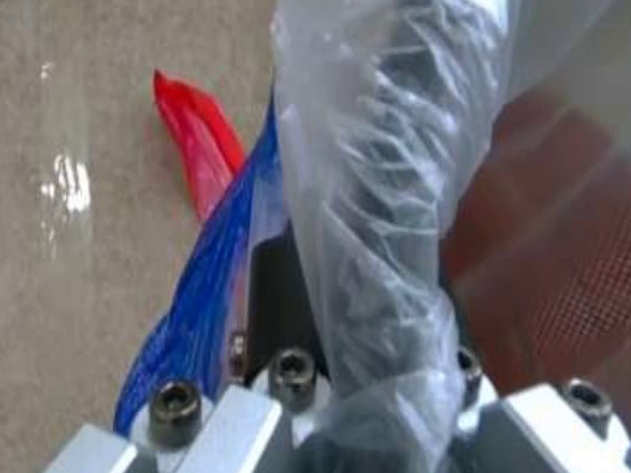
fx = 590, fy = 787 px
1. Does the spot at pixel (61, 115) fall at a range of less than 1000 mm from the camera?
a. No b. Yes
b. Yes
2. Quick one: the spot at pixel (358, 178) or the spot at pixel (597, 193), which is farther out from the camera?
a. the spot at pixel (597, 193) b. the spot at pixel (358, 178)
a. the spot at pixel (597, 193)
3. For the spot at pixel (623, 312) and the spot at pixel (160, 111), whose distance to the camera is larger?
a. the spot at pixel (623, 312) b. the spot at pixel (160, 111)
b. the spot at pixel (160, 111)
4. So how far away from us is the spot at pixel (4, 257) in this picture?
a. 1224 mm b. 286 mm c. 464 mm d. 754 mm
c. 464 mm
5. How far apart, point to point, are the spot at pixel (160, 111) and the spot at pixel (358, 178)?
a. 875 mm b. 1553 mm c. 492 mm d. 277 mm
c. 492 mm
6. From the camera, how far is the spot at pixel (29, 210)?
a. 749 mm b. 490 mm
b. 490 mm
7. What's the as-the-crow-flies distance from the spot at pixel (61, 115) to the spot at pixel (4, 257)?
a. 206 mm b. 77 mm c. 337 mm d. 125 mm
d. 125 mm
